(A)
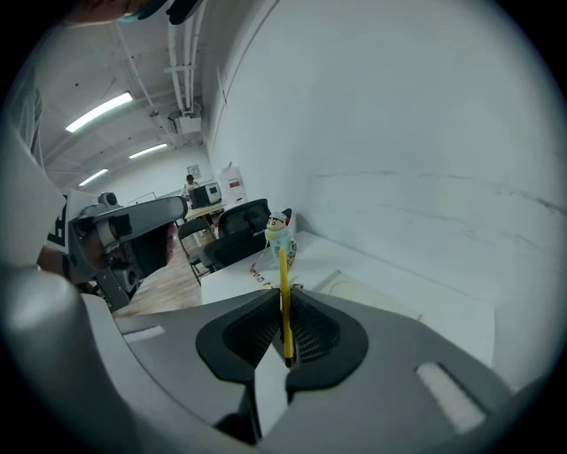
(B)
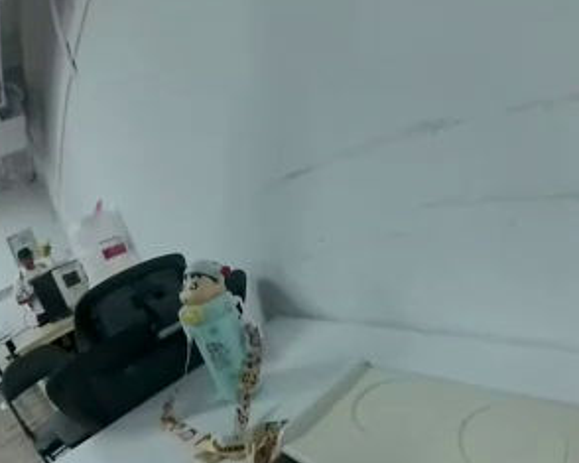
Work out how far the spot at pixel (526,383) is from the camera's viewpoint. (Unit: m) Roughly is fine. 0.3 metres
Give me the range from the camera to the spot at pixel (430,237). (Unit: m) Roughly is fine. 0.4 metres
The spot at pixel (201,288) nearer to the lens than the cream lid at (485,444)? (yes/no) No
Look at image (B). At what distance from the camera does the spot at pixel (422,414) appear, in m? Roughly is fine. 0.2 metres
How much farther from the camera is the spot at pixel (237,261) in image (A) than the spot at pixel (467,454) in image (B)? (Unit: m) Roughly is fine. 0.5 metres
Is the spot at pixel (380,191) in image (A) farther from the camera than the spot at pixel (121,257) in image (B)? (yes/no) No
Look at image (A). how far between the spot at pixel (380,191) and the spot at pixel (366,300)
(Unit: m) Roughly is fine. 0.3 metres
